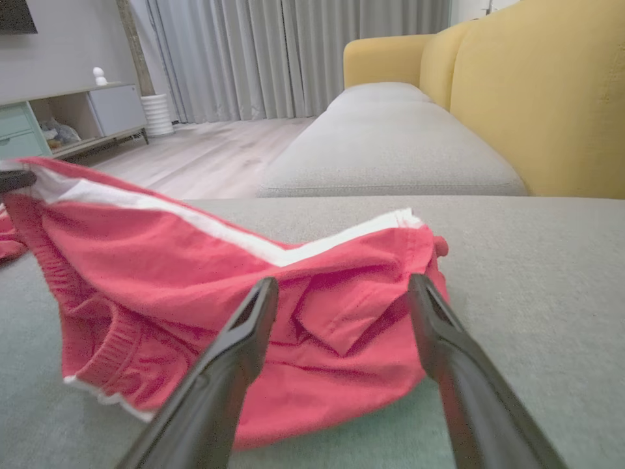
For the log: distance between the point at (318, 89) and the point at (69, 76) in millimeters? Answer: ~2175 millimetres
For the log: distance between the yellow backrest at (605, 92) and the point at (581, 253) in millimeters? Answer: ~351 millimetres
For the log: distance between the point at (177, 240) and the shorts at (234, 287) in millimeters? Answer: ~63 millimetres
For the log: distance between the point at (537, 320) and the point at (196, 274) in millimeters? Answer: ~234 millimetres
